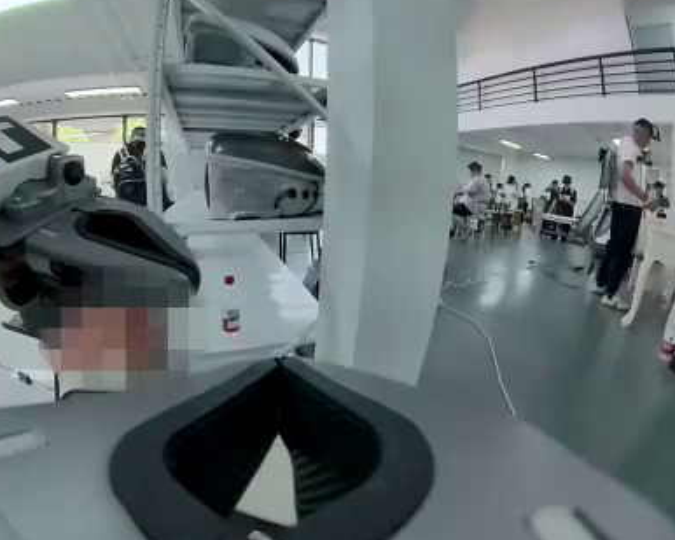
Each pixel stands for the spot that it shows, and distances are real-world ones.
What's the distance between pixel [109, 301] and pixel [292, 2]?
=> 1239 mm
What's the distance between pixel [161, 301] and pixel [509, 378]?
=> 1603 mm
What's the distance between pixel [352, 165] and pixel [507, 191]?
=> 6265 mm
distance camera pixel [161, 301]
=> 135 mm
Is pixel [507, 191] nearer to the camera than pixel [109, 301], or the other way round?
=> pixel [109, 301]
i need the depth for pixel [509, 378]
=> 1265 mm
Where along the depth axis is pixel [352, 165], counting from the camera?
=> 547 mm
